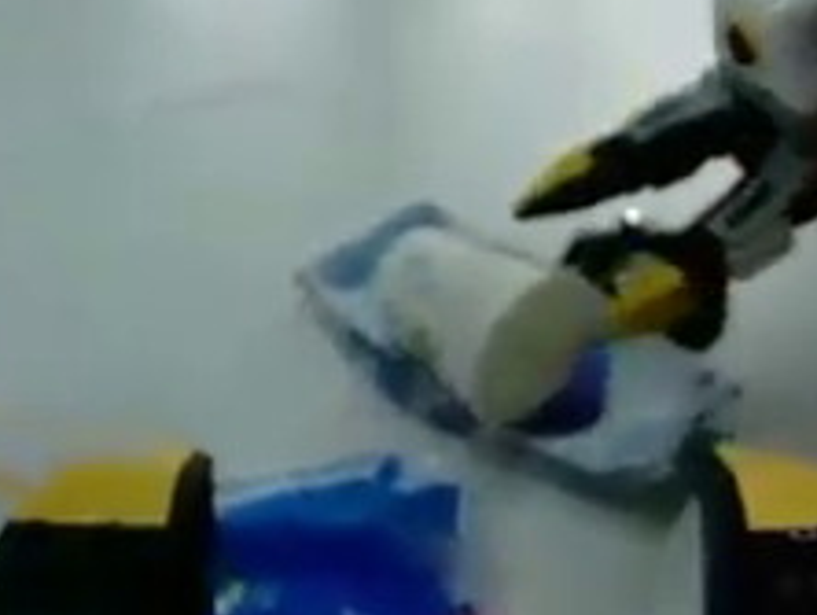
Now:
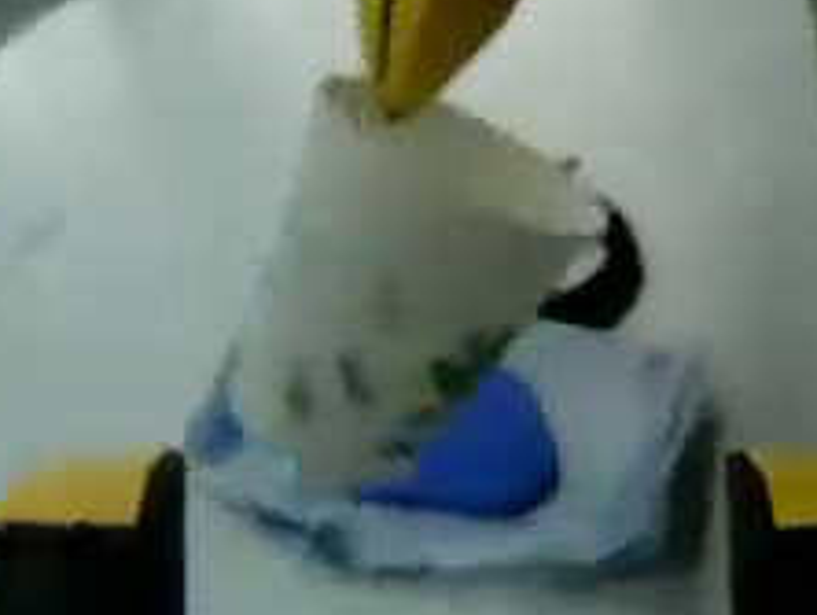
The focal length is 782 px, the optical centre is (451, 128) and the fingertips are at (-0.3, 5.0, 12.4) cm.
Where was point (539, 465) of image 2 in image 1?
[585, 401]
